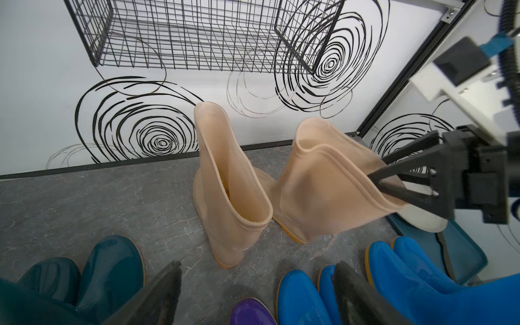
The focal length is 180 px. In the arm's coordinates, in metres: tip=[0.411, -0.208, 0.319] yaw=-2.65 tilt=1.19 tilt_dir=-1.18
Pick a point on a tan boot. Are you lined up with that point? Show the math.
Tan boot: at (324, 195)
Going straight down, the gripper lands at: (220, 312)
Offset right in the picture: about 0.118 m
Offset up in the picture: about 0.112 m
Picture right, in the arm's axes = (cos(yaw), sin(yaw)) = (cos(-2.65), sin(-2.65)) = (-0.882, -0.472)
Picture up, in the arm's axes = (-sin(yaw), cos(yaw)) = (0.472, -0.882)
Move = offset right * picture right + offset up * picture up = 0.118 * (-0.882, -0.472) + 0.112 * (0.472, -0.882) = (-0.051, -0.154) m
New position = tip + move = (0.411, -0.208) + (-0.051, -0.154) = (0.360, -0.362) m
Length of the move = sqrt((-0.051)^2 + (-0.154)^2) = 0.162 m
Lined up (within 0.02 m)? 0.162 >= 0.02, so no
